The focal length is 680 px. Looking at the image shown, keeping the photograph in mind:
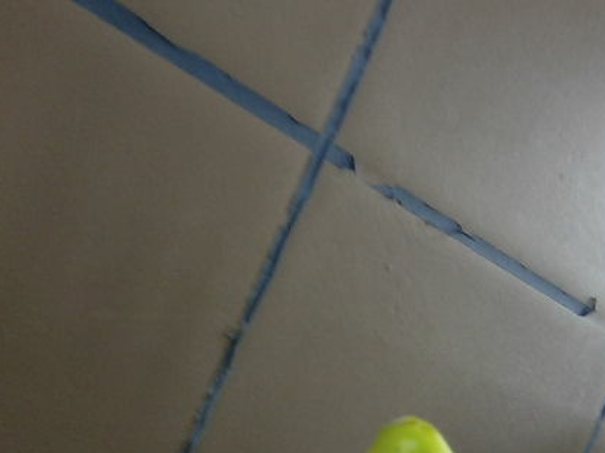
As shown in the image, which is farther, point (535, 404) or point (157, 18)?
point (535, 404)

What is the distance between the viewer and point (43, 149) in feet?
0.961

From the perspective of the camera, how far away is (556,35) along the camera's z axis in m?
0.452

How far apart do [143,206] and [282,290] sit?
0.305ft

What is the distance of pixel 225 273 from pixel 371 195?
0.327 ft

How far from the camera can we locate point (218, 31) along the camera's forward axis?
12.75 inches

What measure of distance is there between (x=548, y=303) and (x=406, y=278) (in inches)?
6.13

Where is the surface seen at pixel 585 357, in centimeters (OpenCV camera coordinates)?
(23.9, 11.0, 55.7)

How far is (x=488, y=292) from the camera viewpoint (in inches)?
18.55

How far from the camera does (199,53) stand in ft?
1.052

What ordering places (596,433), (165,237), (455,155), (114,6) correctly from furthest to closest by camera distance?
1. (596,433)
2. (455,155)
3. (165,237)
4. (114,6)

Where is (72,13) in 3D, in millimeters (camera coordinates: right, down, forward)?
(-94, -87, 288)

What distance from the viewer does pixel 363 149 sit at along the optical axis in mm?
384

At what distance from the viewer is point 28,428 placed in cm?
31.4

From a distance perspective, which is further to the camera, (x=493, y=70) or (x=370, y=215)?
(x=493, y=70)

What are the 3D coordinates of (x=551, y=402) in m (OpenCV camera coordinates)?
(0.205, 0.145, 0.544)

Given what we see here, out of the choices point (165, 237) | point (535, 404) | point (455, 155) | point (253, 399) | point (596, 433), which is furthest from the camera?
point (596, 433)

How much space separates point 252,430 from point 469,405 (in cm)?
18.3

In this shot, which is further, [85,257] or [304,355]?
[304,355]

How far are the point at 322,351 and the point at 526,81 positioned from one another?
0.224m

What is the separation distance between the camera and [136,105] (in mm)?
310

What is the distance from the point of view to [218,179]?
0.339 metres

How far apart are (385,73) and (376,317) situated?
146 millimetres
